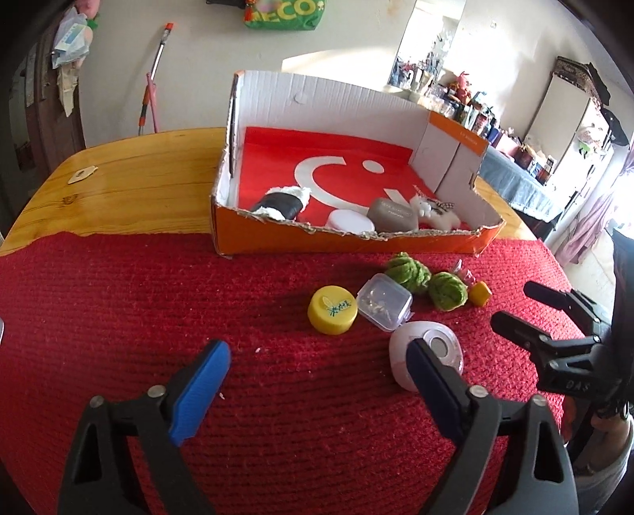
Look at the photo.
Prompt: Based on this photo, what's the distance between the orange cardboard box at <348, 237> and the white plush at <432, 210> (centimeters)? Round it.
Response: That's roughly 13 cm.

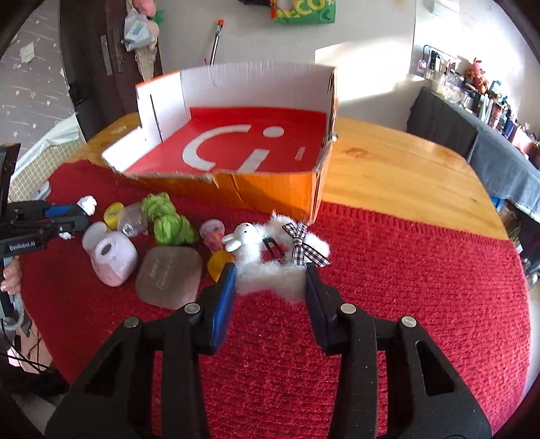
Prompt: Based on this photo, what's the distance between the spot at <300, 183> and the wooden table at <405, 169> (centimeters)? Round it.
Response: That's roughly 19 cm.

